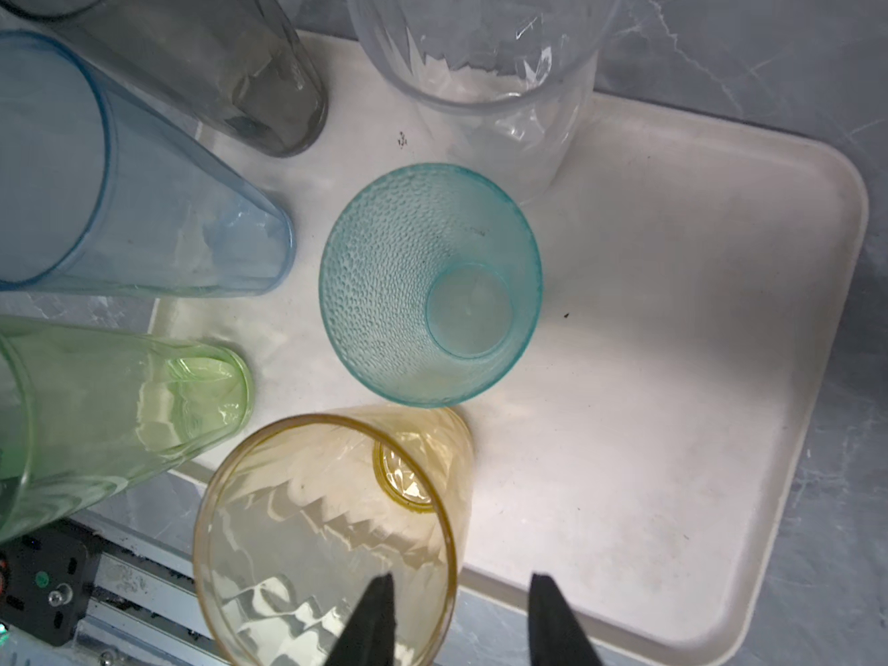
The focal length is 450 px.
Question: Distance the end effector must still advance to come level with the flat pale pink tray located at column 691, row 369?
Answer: approx. 0.153 m

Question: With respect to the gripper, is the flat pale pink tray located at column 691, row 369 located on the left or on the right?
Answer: right

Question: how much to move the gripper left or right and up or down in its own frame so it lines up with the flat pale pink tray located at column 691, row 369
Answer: right by 0.131 m, down by 0.038 m

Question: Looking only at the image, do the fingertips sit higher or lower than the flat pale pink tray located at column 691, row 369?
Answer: lower

